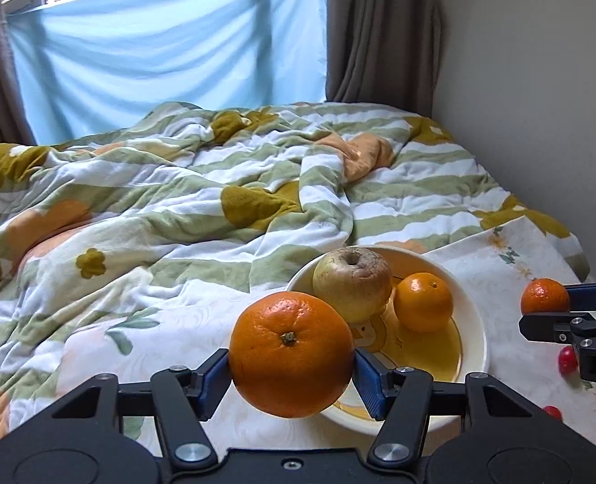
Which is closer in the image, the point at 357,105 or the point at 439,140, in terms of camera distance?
the point at 439,140

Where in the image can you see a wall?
(564,97)

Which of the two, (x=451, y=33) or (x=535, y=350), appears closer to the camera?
(x=535, y=350)

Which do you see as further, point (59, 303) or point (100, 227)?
point (100, 227)

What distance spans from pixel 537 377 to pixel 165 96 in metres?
1.449

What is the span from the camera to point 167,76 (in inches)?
46.42

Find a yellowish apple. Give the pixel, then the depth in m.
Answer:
(352, 281), 0.272 m

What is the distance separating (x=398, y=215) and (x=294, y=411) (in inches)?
26.54

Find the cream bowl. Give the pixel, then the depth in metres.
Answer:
(475, 324), 0.280 metres

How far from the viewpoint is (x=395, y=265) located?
34.4 centimetres

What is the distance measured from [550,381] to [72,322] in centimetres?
73.7

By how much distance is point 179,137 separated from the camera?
3.091ft

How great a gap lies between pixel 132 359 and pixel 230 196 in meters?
0.449

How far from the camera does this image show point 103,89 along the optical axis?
1.111m

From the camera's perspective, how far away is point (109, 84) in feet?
3.636

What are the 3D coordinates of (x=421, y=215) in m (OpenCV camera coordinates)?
(0.269, -0.061, 0.703)

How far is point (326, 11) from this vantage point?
3.633 feet

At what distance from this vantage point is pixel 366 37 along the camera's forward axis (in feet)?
3.652

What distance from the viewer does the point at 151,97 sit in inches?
47.57

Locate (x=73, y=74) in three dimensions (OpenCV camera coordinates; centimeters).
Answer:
(-89.4, -71.0, 101.8)

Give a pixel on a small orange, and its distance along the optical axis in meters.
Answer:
[424,302], 0.276 meters
